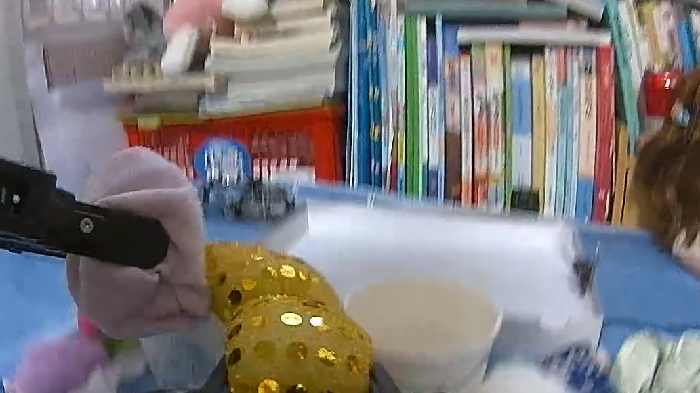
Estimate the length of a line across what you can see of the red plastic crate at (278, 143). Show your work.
Real span ~ 9.0 cm
Opposite edges: (234, 118), (234, 177)
Span in pixels = 177 - 118 = 59 px
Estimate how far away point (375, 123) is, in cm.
66.1
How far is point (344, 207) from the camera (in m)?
0.58
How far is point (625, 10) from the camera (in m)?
0.50
